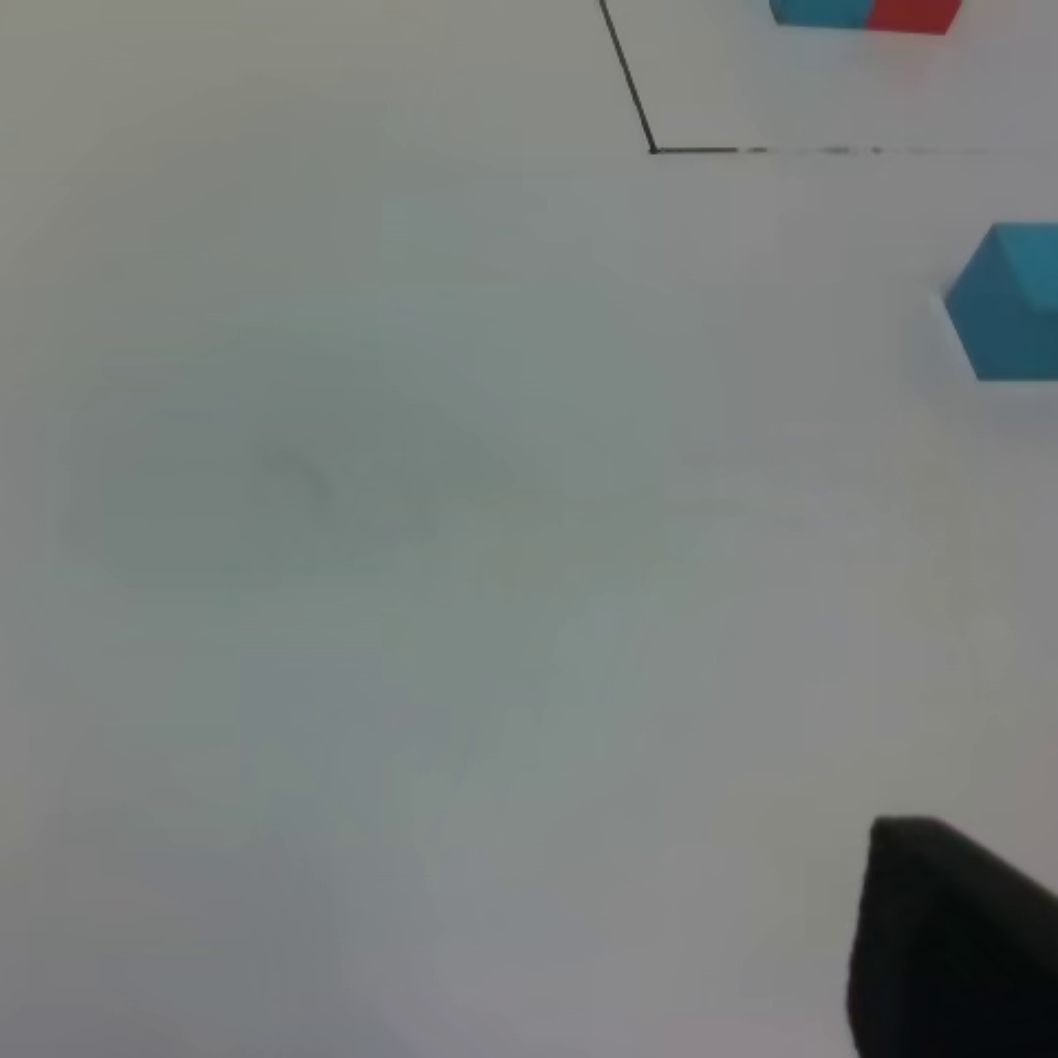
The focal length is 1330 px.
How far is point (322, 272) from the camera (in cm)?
47.2
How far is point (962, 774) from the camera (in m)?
0.378
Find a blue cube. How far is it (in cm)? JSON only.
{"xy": [1015, 307], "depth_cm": 44.9}
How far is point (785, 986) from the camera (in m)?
0.111
